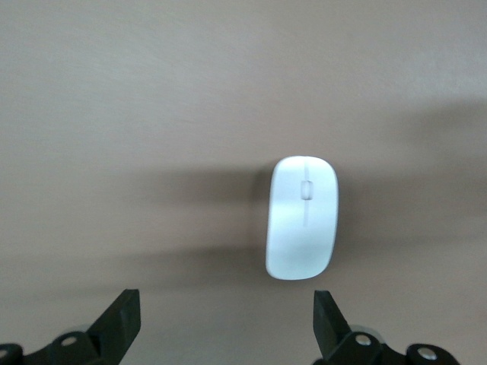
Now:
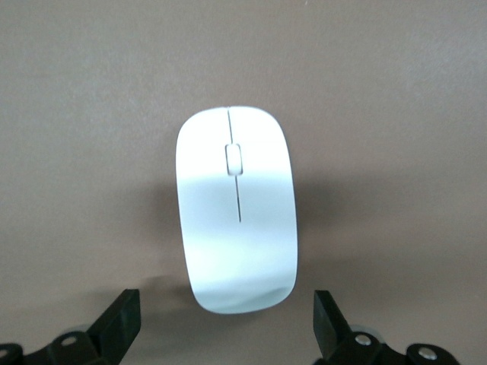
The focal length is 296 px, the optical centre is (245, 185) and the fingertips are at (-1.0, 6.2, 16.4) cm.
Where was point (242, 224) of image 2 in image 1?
[305, 228]
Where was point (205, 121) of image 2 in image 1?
[292, 164]
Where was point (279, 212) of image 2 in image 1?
[326, 224]
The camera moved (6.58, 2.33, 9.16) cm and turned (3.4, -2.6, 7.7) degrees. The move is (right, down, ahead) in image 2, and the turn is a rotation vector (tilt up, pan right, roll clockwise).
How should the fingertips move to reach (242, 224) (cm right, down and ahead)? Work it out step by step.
Same point in image 1: (305, 228)
Lens distortion: small
With the camera's turn undone = (305, 228) rotated by (-3.4, 2.6, -7.7) degrees = (326, 237)
Shift in x = 326 - 242 = 84 px
Pixels from centre = 326 - 245 = 81 px
Depth = (focal length * move right - pixels from centre * move ahead) / shift = (296 * 6.58 - 81 * 9.16) / 84 = (1947.68 - 741.96) / 84 = 1205.72 / 84 = 14.4 cm
Right of the camera = (x - centre x) * depth / focal length = (242 - 245) * 14.4 / 296 = -0.1 cm
Down from the camera = (y - centre y) * depth / focal length = (224 - 185) * 14.4 / 296 = 1.9 cm
Offset = (right, down, depth) - fingertips = (-0.1, 1.9, 14.4) - (-1.0, 6.2, 16.4) = (0.9, -4.3, -2.0) cm
Would closing now pinch that exact spot? no
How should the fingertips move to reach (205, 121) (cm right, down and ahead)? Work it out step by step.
Same point in image 1: (292, 164)
Lens distortion: small
With the camera's turn undone = (292, 164) rotated by (-3.4, 2.6, -7.7) degrees = (304, 174)
Shift in x = 304 - 205 = 99 px
Pixels from centre = 304 - 245 = 59 px
Depth = (focal length * move right - pixels from centre * move ahead) / shift = (296 * 6.58 - 59 * 9.16) / 99 = (1947.68 - 540.44) / 99 = 1407.24 / 99 = 14.2 cm
Right of the camera = (x - centre x) * depth / focal length = (205 - 245) * 14.2 / 296 = -1.9 cm
Down from the camera = (y - centre y) * depth / focal length = (121 - 185) * 14.2 / 296 = -3.1 cm
Offset = (right, down, depth) - fingertips = (-1.9, -3.1, 14.2) - (-1.0, 6.2, 16.4) = (-0.9, -9.3, -2.2) cm
Would closing now pinch that exact spot? no
